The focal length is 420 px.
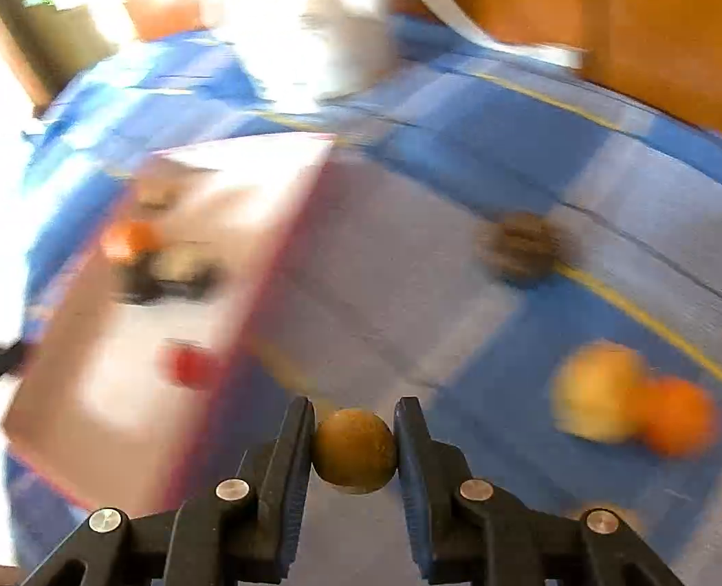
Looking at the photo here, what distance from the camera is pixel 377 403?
0.208 meters

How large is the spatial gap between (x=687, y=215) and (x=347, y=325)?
0.242 meters

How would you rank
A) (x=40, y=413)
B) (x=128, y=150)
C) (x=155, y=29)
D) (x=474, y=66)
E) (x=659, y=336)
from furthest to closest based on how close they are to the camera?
(x=155, y=29) > (x=128, y=150) > (x=474, y=66) > (x=40, y=413) > (x=659, y=336)

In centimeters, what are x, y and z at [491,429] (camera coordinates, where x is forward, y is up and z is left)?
(18.9, -6.5, -6.3)

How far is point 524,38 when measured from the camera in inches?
14.39

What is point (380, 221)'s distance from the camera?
0.277m

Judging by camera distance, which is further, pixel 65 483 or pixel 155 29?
pixel 155 29

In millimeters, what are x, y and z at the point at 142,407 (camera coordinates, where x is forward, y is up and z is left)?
(233, -72, 137)

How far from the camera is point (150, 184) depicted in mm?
363

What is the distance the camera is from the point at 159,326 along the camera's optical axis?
268 mm

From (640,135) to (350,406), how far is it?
304mm

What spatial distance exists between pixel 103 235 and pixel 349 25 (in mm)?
291

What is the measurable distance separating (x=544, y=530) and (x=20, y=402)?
1.165 feet

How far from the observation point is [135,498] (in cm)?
19.8

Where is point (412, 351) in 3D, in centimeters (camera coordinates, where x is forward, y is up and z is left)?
(22.1, -3.1, -2.7)

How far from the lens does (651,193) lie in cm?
23.9

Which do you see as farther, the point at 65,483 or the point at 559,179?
the point at 559,179

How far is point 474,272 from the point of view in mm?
240

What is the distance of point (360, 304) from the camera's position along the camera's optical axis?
0.800ft

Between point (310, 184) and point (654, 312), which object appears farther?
point (310, 184)

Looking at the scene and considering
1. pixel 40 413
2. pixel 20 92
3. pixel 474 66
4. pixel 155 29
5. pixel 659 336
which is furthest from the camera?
pixel 20 92

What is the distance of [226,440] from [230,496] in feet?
0.501

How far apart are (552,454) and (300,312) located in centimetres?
16.1
